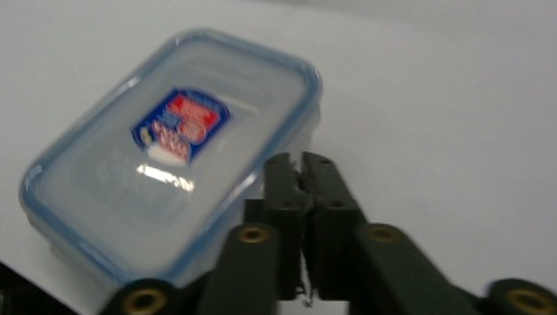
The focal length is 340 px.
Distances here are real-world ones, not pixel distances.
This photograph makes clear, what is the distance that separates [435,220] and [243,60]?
0.122m

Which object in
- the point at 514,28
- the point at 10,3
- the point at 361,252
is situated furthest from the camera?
the point at 10,3

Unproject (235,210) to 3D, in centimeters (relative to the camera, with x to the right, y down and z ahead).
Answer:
(-1.5, 1.9, 11.7)

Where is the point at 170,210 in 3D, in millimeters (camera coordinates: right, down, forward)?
(-41, 20, 127)

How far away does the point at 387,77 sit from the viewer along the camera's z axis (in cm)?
22.2

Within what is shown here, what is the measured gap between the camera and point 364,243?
0.069 m

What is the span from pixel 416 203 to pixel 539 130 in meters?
0.085

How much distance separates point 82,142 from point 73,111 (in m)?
0.108

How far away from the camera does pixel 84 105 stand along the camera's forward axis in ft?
0.768

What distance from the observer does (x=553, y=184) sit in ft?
0.564

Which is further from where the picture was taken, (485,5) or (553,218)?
(485,5)

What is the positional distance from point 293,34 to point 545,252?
20.1cm

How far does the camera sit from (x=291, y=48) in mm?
247

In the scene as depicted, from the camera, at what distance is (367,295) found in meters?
0.064

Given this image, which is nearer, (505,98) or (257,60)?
(257,60)

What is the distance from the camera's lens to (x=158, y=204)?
0.422 feet

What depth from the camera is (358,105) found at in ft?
0.694

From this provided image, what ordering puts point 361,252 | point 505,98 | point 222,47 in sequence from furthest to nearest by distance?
point 505,98
point 222,47
point 361,252

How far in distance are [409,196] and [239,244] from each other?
13.2 centimetres

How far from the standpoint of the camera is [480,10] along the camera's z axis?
0.821ft

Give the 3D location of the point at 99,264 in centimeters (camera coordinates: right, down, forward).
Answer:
(-6.5, 3.9, 11.9)

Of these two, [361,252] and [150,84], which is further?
[150,84]

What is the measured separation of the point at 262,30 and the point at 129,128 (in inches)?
6.04
